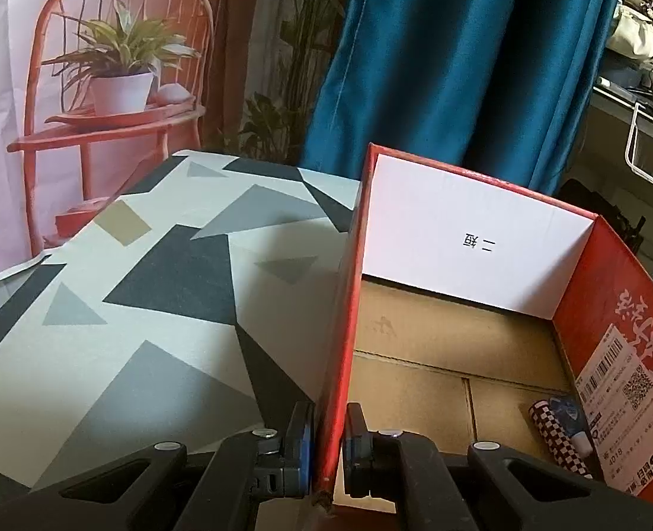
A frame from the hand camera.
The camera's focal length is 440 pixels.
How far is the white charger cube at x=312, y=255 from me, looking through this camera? white charger cube not visible
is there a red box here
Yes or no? yes
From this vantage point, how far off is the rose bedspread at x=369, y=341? no rose bedspread visible
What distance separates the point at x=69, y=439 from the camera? 20.2 cm
